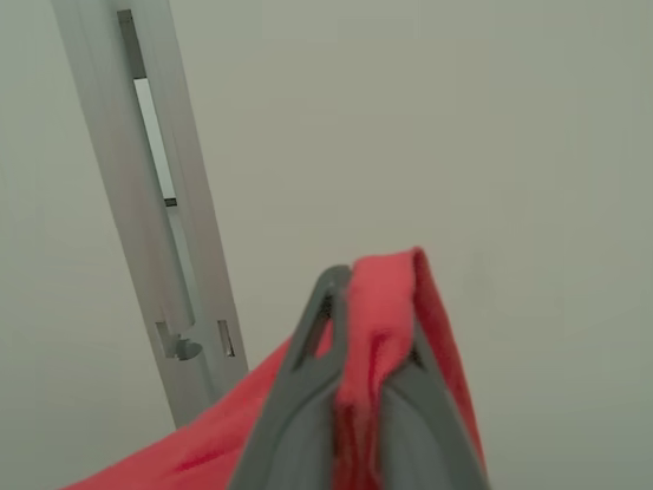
Question: Quick one: depth of the spot at pixel x=373, y=125, in centimetres? Digits only.
Answer: 41.2

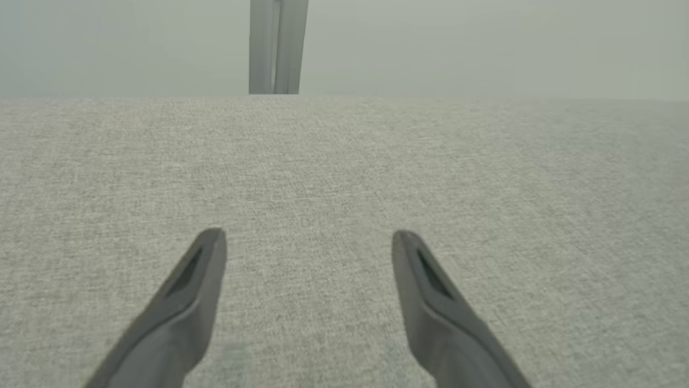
Question: Quick one: depth of the spot at pixel x=448, y=79, in centimetres? Digits only.
Answer: 71.8

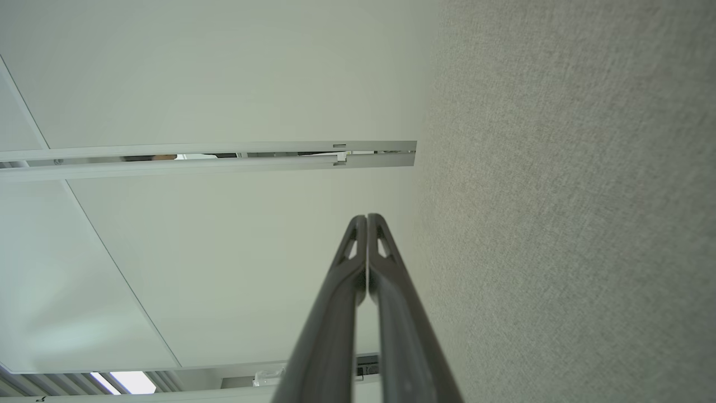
Question: Quick one: depth of the spot at pixel x=156, y=347, in centimetres? Digits only.
Answer: 117.3

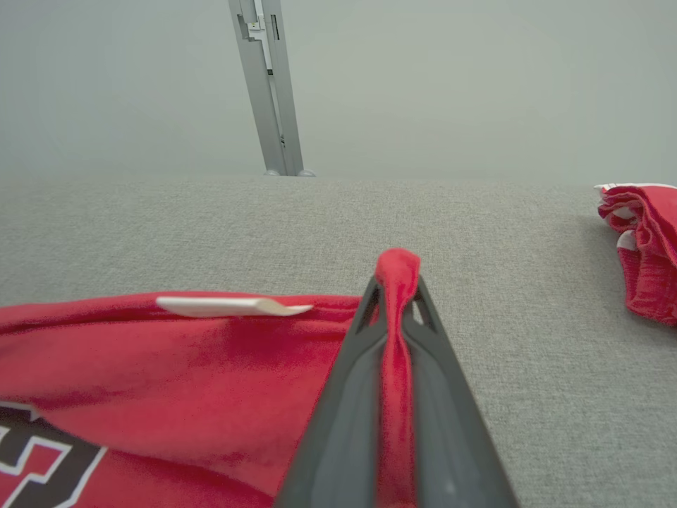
Question: Quick one: depth of the spot at pixel x=534, y=132, in centimetres? Digits only.
Answer: 59.1

